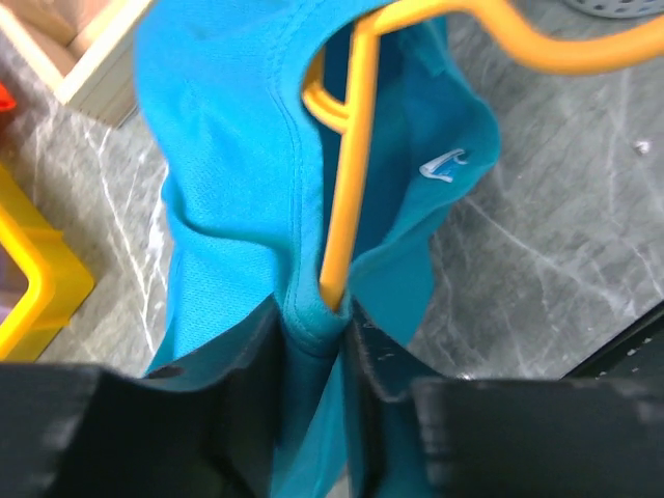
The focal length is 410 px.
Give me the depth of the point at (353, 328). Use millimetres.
108 mm.
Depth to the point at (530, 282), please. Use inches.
10 in.
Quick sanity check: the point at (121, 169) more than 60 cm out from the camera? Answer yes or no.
No.
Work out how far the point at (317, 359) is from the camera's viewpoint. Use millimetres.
119 mm.
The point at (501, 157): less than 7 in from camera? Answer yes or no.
No.
